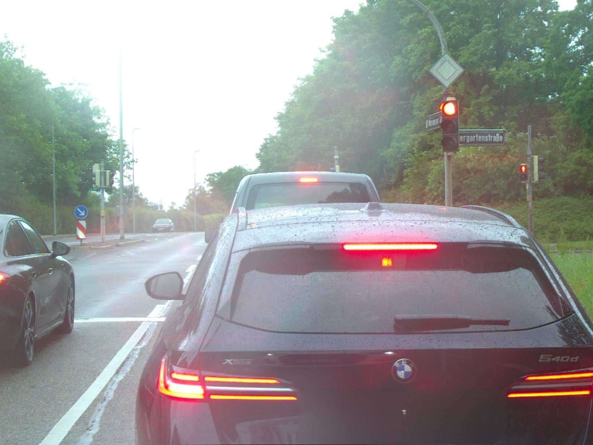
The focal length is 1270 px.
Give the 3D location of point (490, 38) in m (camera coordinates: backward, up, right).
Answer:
(-58.10, 8.36, 8.86)

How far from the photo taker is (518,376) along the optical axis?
4227mm

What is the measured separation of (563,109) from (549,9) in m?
5.78

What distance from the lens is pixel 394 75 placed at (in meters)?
64.5

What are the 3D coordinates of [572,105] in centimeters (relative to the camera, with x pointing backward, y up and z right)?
(-5745, 524, 1244)

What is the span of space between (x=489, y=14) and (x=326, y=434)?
57348 millimetres

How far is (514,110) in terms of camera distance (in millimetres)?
58794

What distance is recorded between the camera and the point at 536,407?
13.7 ft

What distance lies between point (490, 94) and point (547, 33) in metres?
4.00

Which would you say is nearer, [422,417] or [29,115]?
[422,417]

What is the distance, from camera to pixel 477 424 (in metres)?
4.13

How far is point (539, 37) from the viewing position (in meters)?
58.9

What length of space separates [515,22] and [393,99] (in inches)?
308

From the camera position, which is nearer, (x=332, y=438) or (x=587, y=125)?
(x=332, y=438)

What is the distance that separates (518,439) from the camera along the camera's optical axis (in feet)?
13.6

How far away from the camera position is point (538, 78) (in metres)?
61.5

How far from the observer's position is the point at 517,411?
419cm

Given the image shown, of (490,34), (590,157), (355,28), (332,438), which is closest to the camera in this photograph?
(332,438)

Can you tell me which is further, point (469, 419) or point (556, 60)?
point (556, 60)

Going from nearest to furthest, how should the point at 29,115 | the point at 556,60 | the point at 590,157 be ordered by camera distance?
the point at 590,157
the point at 556,60
the point at 29,115

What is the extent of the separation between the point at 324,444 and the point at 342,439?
0.08 meters

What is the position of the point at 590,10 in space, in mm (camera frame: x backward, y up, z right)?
(-51973, 8593, 11997)

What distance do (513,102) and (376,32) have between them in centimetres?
908
